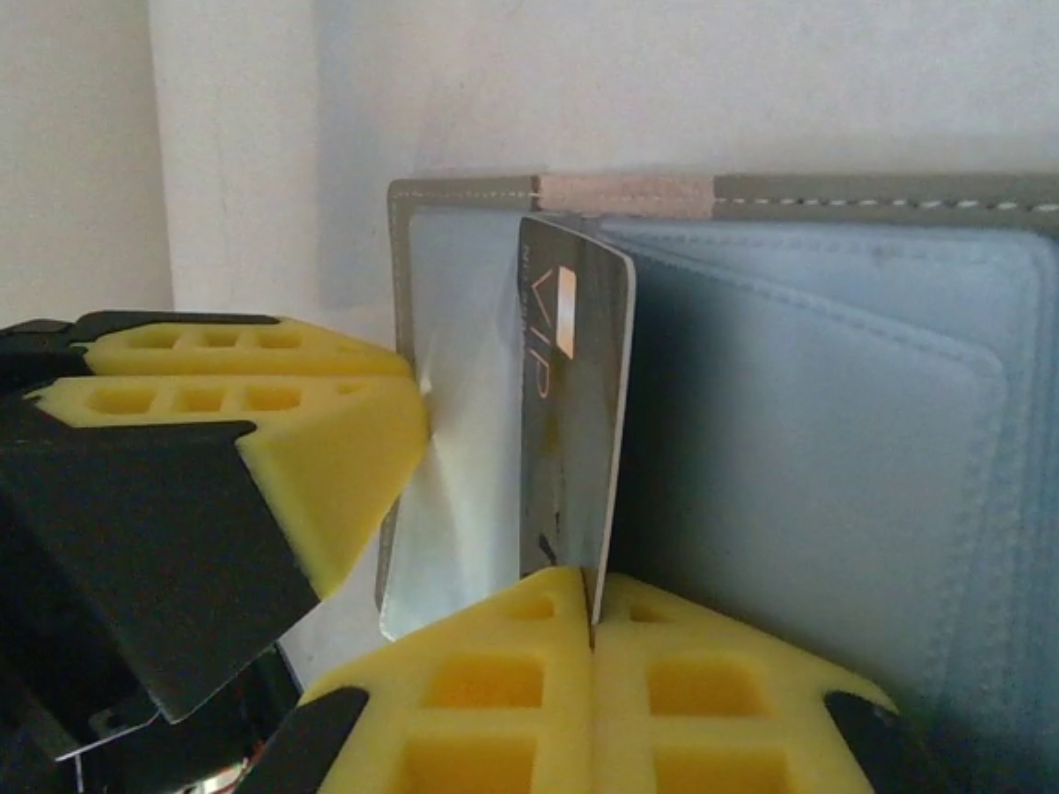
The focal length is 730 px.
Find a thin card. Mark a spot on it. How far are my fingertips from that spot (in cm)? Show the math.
Where the fingertips would meet: pixel (596, 610), depth ≈ 9.4 cm
Thin card: pixel (575, 279), depth ≈ 9.3 cm
Forward = object depth - fingertip depth = 9.3 - 9.4 = -0.1 cm
Right of the fingertips ≈ -0.3 cm
Down from the fingertips ≈ -4.3 cm
Straight-line distance = √(forward² + right² + down²) = √((-0.1)² + (-0.3)² + (-4.3)²) = 4.3 cm
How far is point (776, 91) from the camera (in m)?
0.079
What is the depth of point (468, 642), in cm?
7.2
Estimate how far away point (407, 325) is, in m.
0.168
